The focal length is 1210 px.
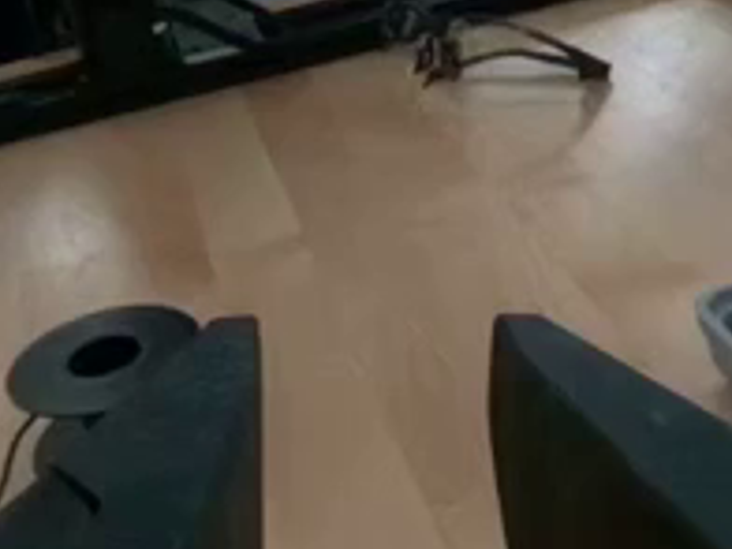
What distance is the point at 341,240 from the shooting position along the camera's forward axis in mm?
529

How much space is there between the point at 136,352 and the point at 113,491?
14.62 inches

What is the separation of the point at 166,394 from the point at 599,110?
0.54m

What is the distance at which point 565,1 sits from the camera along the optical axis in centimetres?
76.1

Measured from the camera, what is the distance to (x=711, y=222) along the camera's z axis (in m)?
0.49

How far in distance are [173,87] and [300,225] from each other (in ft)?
0.74

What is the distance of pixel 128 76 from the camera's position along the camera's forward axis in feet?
2.39

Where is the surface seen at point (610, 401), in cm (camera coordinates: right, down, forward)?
(1.7, 0.9, 9.0)

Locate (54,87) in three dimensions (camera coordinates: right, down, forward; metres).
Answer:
(-0.198, -0.118, 0.751)

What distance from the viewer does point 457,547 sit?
13.89 inches

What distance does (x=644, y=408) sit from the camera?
88mm

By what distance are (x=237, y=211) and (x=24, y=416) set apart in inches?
6.51

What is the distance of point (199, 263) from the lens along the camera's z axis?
1.755 feet

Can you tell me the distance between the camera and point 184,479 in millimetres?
74

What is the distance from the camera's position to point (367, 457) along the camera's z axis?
0.40 metres

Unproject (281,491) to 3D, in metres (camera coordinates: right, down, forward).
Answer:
(-0.027, 0.067, 0.387)

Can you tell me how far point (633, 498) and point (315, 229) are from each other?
0.47 metres
